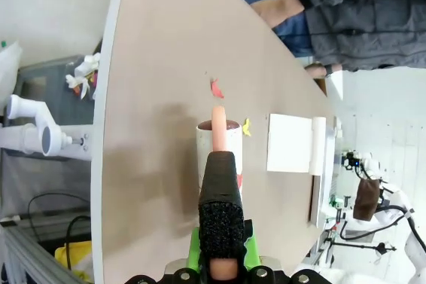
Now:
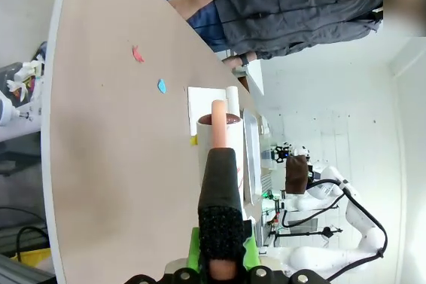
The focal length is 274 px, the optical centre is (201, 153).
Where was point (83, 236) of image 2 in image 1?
out of view
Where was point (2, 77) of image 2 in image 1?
[62, 68]
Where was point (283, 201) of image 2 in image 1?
[345, 211]
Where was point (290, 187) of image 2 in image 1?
[359, 212]
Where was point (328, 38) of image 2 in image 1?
[420, 63]
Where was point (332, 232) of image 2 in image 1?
[386, 249]
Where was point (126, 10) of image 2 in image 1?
[203, 33]
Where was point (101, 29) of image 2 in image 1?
[168, 66]
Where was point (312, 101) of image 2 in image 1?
[388, 107]
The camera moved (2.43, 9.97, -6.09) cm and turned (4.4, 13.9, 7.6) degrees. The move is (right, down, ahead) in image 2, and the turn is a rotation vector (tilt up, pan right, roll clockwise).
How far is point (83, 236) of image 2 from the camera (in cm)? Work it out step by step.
In image 1: out of view, so can't triangulate
Depth ≈ 25.7 cm
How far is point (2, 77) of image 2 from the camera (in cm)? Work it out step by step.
In image 1: (62, 68)
Lens distortion: too large to triangulate
Depth ≈ 58.6 cm
